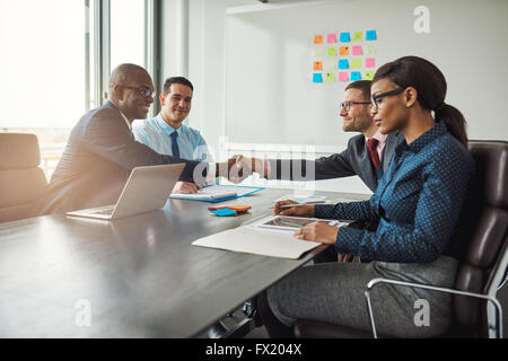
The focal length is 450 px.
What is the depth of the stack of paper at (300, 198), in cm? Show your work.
Edges: (275, 199), (326, 199)
True span: about 26.5 cm
Apparent span = 326 - 275 = 51 px
Depth = focal length * true span / apparent span = 450 * 26.5 / 51 = 233.8 cm
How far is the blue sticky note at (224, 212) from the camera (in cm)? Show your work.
Edges: (211, 212), (236, 211)
True span: about 10.9 cm
Apparent span = sqrt((236 - 211)^2 + (212 - 211)^2) = 25 px
Depth = focal length * true span / apparent span = 450 * 10.9 / 25 = 196.2 cm
